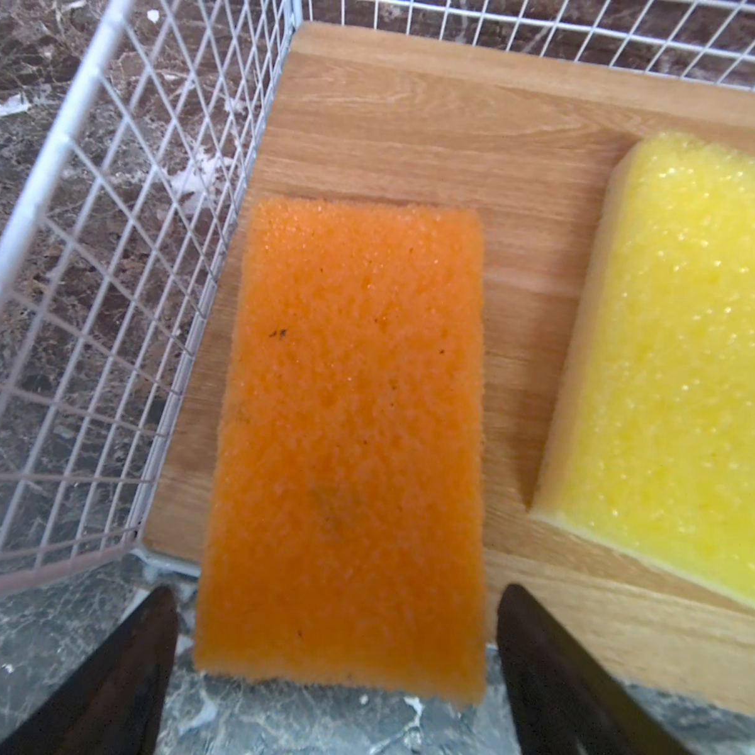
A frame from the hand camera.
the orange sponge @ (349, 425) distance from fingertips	4.0 centimetres
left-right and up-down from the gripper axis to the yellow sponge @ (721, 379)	right by 10.1 centimetres and up by 3.6 centimetres
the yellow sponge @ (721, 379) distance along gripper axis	3.3 centimetres
